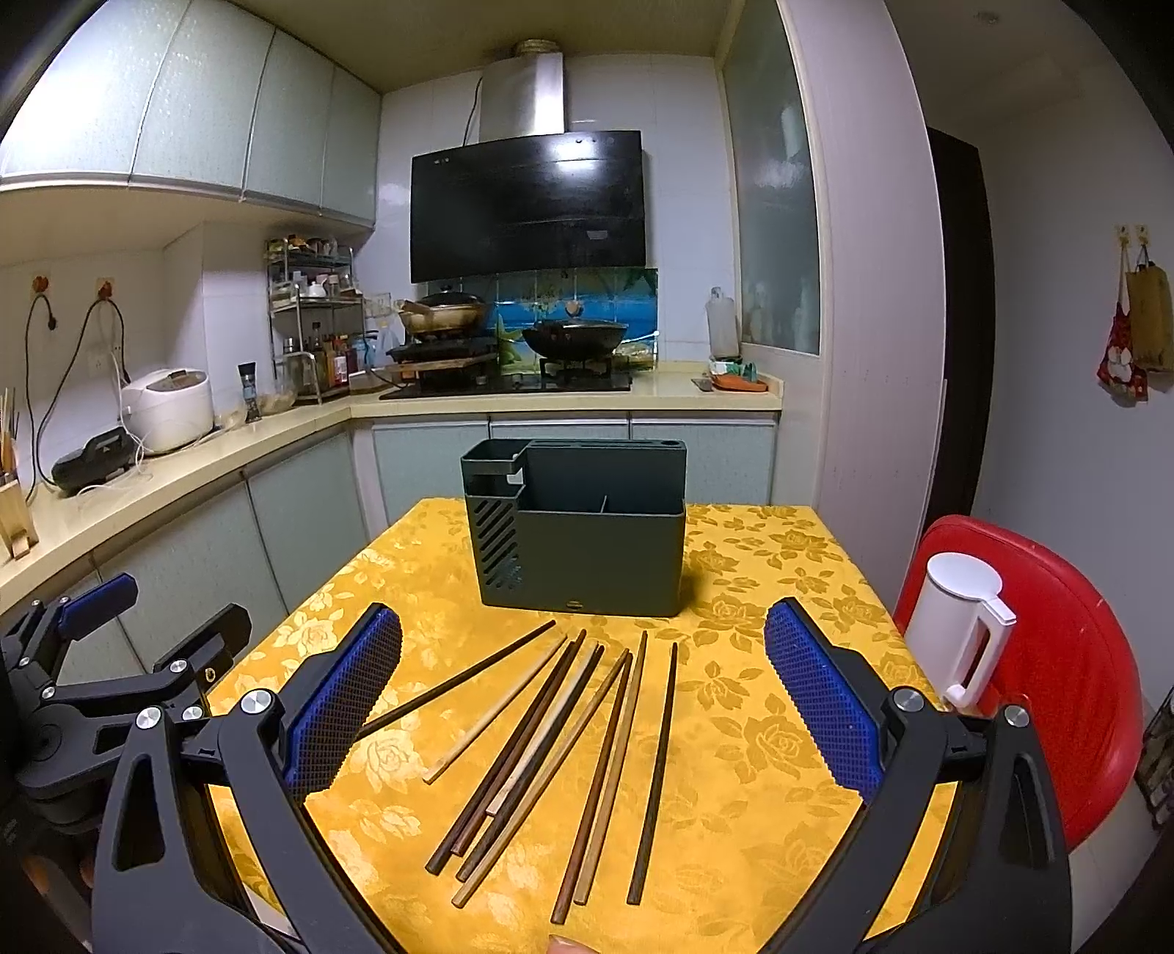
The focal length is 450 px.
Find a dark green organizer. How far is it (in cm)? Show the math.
Position in the image: (572, 525)
Opposite edges: (469, 525), (685, 529)
Size in pixels = sqrt((685 - 469)^2 + (529 - 525)^2) = 216 px
Real size ≈ 20.6 cm
Depth = focal length * real size / size in pixels = 450 * 20.6 / 216 = 42.9 cm
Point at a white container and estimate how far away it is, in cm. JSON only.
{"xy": [960, 607], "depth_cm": 43.2}
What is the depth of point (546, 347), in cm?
126.8
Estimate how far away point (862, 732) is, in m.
0.06
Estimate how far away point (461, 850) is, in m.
0.20
